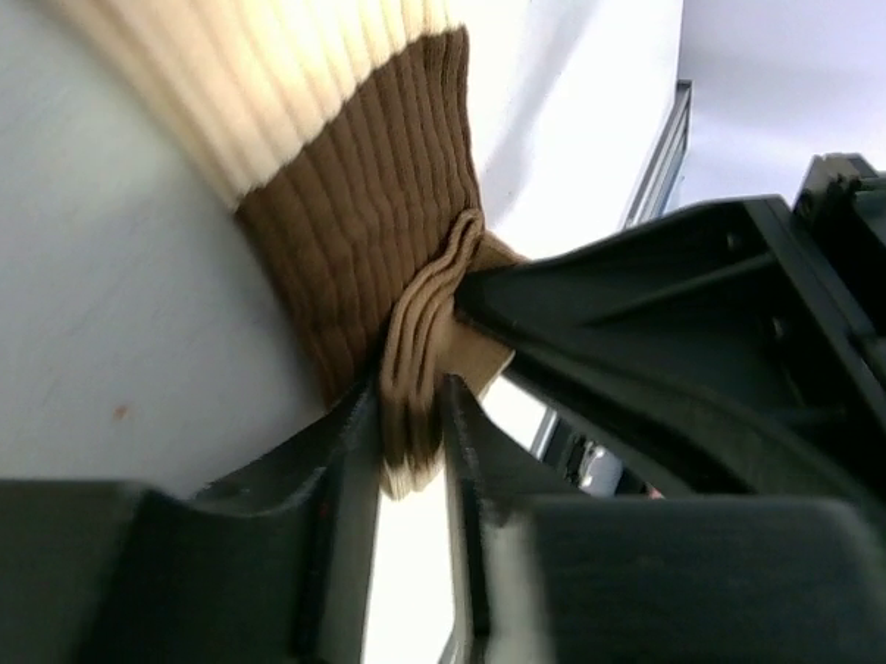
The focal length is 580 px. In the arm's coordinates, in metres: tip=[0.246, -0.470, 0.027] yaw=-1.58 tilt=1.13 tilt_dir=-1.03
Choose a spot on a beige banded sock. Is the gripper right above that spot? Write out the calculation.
Beige banded sock: at (309, 77)
Where the gripper would land: (412, 383)
Error right in the image ≈ -0.026 m
Error up in the image ≈ 0.074 m
Image right, in the arm's axes = (cos(yaw), sin(yaw)) = (cos(-1.58), sin(-1.58)) = (-0.009, -1.000)
Image up, in the arm's axes = (-sin(yaw), cos(yaw)) = (1.000, -0.009)
Move = error right × image right + error up × image up = -0.026 × (-0.009, -1.000) + 0.074 × (1.000, -0.009) = (0.074, 0.025) m
Goal = tip + move = (0.246, -0.470) + (0.074, 0.025) = (0.320, -0.445) m
Length of the move = √(0.074² + 0.025²) = 0.078 m
Lined up (within 0.02 m)? 0.078 ≥ 0.02, so no
